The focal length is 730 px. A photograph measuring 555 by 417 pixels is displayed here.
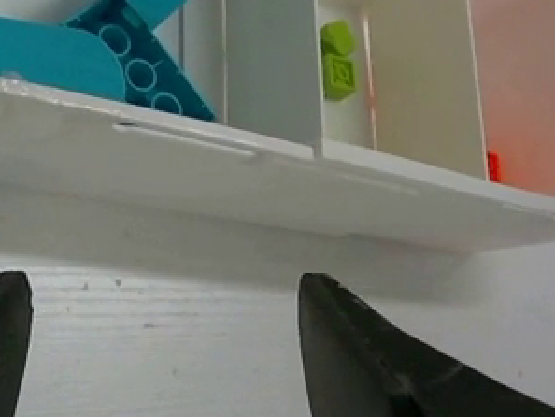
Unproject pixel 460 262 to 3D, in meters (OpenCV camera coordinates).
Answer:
(0.094, 0.028, 0.389)

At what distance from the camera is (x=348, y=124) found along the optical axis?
1.171ft

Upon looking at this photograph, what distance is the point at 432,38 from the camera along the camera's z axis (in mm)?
342

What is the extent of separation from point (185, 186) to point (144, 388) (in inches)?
3.06

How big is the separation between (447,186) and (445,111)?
0.288 feet

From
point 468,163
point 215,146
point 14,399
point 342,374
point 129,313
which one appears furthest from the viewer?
point 468,163

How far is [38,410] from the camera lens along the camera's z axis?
24.3 centimetres

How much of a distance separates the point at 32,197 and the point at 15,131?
0.068m

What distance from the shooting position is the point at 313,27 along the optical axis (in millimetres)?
271

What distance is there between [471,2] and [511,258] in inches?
5.47

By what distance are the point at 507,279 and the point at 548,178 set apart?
0.062 metres

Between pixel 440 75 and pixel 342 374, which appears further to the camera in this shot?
pixel 440 75

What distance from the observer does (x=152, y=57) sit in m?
0.281

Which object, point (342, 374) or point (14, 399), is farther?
point (14, 399)

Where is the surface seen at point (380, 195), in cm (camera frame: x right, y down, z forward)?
(3.6, -0.5, 26.5)

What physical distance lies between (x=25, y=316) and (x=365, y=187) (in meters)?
0.140

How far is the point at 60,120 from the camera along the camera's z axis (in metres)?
0.189

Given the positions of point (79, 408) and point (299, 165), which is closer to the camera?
point (299, 165)

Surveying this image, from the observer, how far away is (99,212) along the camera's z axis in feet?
0.903

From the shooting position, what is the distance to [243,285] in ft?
1.004

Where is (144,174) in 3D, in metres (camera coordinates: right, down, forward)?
(-0.044, -0.011, 0.241)

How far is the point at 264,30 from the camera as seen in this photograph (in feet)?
0.977

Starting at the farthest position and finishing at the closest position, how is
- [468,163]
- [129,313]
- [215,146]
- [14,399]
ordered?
1. [468,163]
2. [129,313]
3. [215,146]
4. [14,399]
